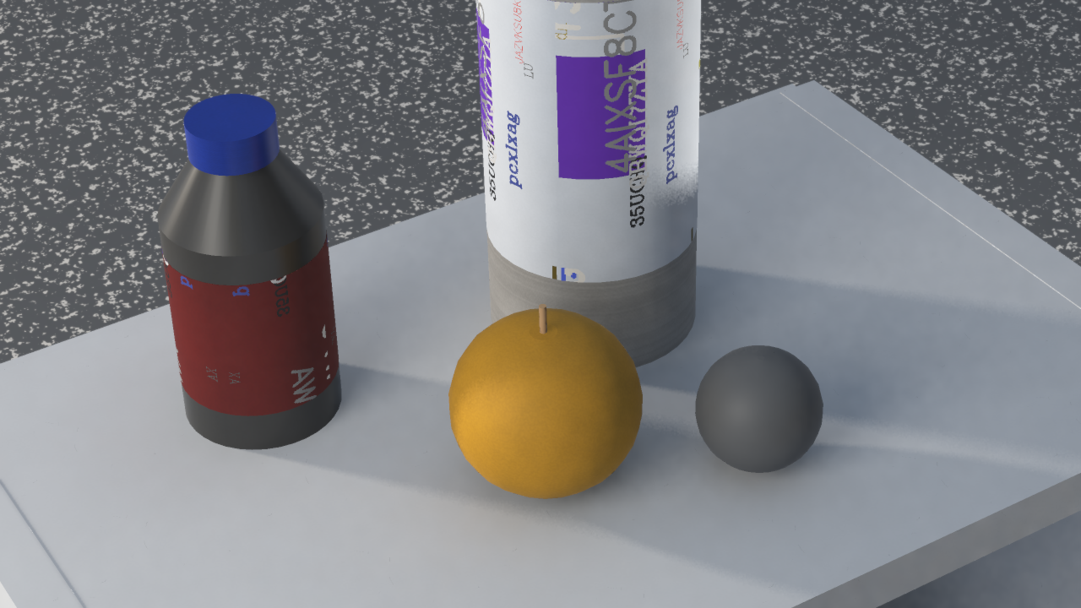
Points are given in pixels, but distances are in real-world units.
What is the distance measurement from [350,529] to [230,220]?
0.11 m

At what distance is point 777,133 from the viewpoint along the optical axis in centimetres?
97.1

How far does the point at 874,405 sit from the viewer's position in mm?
824

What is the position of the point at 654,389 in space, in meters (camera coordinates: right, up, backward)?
(0.040, -0.030, -0.835)

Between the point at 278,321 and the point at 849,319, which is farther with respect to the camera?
the point at 849,319

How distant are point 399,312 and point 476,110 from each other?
4.329 ft

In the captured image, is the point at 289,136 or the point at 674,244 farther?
the point at 289,136

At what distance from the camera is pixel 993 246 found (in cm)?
90.1

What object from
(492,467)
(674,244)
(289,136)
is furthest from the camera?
(289,136)

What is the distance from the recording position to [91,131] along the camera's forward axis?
7.119 ft

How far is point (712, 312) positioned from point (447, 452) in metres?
0.12

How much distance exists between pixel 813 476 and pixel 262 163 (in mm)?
212

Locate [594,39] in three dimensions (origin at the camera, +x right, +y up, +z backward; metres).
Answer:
(0.017, 0.086, -0.763)

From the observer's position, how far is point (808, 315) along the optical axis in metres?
0.87

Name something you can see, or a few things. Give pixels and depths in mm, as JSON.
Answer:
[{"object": "bottle", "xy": [249, 282], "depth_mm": 772}]

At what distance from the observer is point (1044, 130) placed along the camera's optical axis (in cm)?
213.0

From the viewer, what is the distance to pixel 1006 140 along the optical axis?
2.12m

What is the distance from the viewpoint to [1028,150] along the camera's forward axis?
2.10 m
